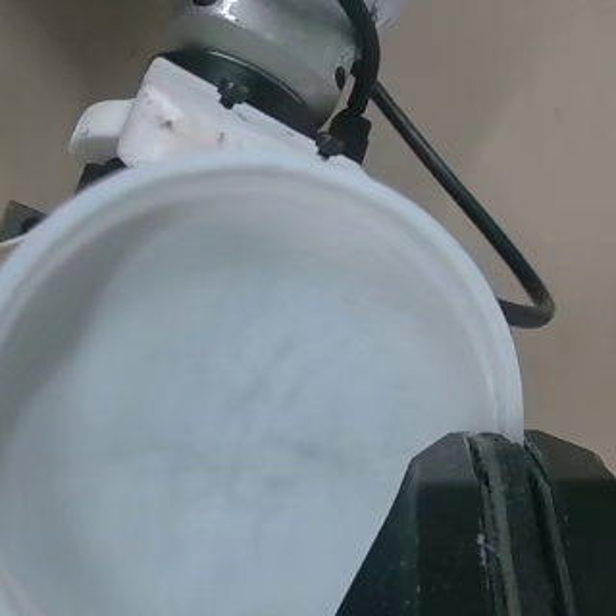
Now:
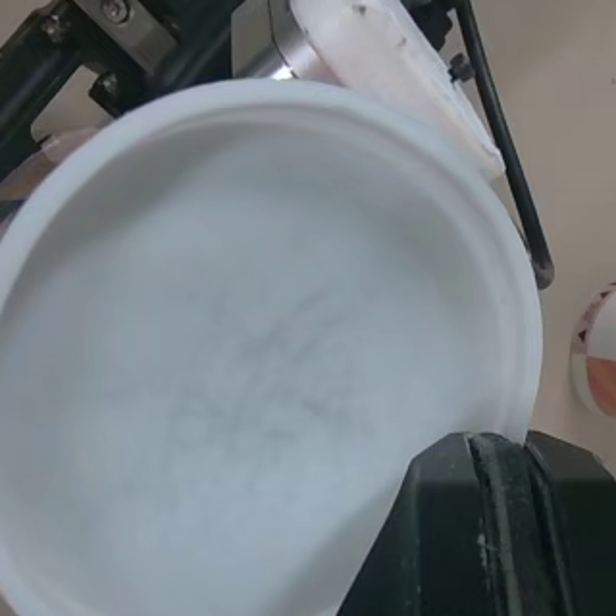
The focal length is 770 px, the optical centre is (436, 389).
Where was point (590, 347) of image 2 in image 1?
out of view
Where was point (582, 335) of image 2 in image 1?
out of view
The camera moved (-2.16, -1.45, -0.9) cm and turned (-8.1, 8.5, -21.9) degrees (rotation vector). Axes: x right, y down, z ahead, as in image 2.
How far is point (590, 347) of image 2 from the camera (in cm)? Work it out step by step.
In image 1: out of view, so can't triangulate
Estimated depth: about 34.7 cm
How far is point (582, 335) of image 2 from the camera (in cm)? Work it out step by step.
In image 1: out of view, so can't triangulate
Estimated depth: about 35.1 cm
